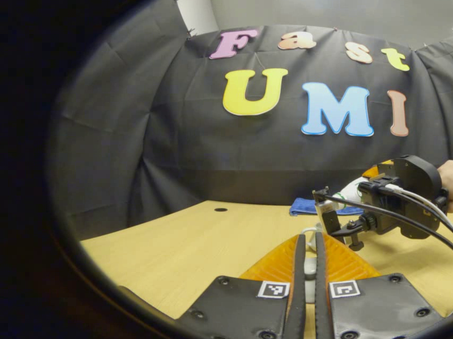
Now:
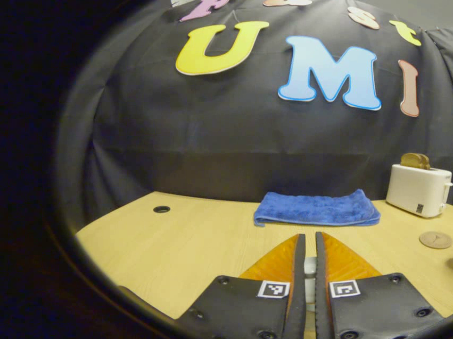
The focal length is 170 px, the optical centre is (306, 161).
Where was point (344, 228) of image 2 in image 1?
[350, 216]
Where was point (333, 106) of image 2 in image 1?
[339, 136]
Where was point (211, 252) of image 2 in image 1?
[265, 228]
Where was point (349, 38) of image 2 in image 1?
[348, 77]
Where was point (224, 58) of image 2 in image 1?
[261, 102]
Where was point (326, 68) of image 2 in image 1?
[332, 108]
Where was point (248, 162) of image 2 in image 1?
[284, 177]
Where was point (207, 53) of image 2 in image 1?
[247, 97]
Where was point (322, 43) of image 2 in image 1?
[328, 87]
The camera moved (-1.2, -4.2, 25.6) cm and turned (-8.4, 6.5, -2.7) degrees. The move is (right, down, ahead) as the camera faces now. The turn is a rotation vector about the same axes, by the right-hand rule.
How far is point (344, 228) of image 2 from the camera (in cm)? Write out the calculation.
In image 1: (350, 216)
Lens distortion: too large to triangulate
Depth by eye ≈ 41.3 cm
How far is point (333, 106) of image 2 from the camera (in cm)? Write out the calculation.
In image 1: (339, 136)
Lens distortion: too large to triangulate
Depth by eye ≈ 52.6 cm
